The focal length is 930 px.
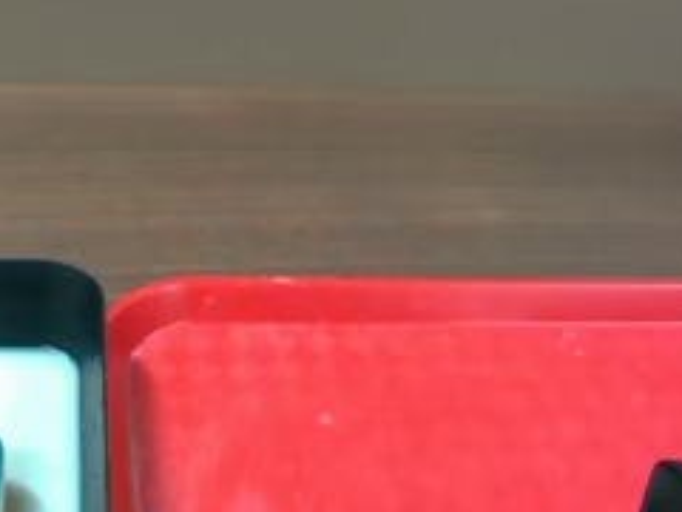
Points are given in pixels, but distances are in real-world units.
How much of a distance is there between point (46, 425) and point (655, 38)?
0.541m

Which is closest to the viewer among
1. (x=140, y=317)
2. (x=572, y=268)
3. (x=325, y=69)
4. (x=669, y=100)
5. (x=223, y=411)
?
(x=223, y=411)

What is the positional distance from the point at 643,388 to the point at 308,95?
30.5 centimetres

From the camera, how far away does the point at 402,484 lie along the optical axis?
0.343 m

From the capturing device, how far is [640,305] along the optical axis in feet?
1.497

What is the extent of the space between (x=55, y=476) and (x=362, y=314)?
0.159 meters

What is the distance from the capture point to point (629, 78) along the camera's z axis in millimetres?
711

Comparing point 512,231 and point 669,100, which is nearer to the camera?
point 512,231

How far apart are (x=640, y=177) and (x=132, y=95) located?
12.62 inches

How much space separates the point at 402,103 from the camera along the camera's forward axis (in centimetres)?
64.1

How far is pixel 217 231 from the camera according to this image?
0.467 m

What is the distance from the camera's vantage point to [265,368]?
1.252 ft

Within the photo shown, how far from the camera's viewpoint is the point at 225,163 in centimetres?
53.0

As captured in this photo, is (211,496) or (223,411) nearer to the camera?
(211,496)

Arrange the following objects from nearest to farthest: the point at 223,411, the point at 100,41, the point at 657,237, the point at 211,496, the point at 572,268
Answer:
the point at 211,496 < the point at 223,411 < the point at 572,268 < the point at 657,237 < the point at 100,41

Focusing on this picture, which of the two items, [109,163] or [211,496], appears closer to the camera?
[211,496]

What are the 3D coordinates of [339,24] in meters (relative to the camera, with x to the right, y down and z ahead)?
(-0.003, -0.157, 0.624)

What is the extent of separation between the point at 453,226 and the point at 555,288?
0.271ft

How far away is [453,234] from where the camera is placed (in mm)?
502

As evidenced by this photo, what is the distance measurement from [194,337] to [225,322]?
1.8 cm

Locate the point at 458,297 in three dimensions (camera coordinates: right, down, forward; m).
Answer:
(0.050, 0.018, 0.431)

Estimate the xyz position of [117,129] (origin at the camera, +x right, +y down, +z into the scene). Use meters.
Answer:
(-0.136, -0.077, 0.545)

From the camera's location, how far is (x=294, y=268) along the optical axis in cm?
45.1
